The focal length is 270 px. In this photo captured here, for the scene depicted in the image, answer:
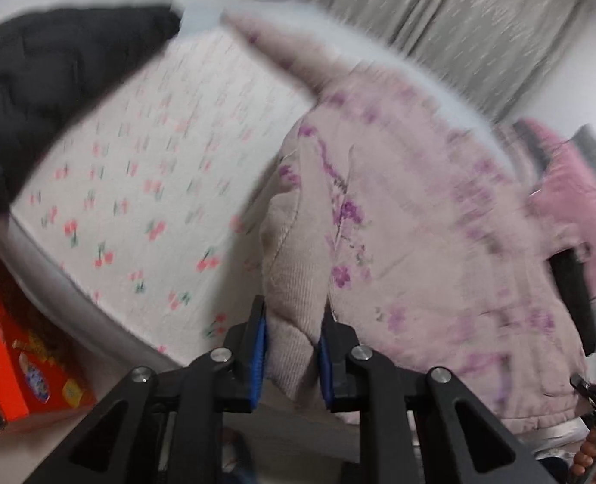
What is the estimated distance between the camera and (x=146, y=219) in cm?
16.5

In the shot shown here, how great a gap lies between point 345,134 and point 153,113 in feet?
0.672

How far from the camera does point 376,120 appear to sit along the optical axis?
0.323m

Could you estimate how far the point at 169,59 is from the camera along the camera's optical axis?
0.934 feet

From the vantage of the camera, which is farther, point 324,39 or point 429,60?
point 429,60

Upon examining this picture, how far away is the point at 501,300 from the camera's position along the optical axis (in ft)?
0.911

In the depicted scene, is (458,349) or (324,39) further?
(324,39)

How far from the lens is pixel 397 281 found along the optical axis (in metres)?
0.212

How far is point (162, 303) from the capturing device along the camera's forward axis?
0.143 m

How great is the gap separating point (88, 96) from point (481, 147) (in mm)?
749

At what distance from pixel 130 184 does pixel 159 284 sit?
0.285 feet

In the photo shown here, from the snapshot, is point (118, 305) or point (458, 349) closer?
point (118, 305)

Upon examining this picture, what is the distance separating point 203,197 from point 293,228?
0.108m

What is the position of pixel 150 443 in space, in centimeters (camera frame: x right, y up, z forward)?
(-3.8, -5.4, 4.7)

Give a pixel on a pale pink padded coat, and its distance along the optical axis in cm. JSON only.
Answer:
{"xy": [421, 234], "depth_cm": 25.7}

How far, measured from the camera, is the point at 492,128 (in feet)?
3.766

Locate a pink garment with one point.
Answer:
(576, 199)

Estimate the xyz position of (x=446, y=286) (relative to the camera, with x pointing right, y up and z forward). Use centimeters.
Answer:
(15.3, -4.6, 24.0)

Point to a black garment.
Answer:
(42, 87)

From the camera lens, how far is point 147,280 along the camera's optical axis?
0.146 meters

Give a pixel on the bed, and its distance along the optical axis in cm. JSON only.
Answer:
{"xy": [136, 191], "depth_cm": 17.2}
